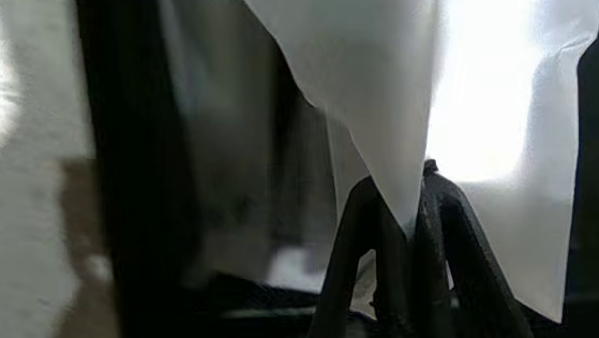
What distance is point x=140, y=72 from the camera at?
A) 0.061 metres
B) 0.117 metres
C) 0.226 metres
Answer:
C) 0.226 metres
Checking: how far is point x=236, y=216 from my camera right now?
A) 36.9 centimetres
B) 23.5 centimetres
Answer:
B) 23.5 centimetres
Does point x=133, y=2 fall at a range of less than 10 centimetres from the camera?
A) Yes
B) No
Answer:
B) No
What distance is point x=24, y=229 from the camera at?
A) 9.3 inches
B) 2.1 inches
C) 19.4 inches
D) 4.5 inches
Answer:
A) 9.3 inches
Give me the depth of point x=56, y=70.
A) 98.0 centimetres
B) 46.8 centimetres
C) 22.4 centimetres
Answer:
C) 22.4 centimetres
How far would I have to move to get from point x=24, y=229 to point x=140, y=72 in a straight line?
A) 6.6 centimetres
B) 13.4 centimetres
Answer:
A) 6.6 centimetres
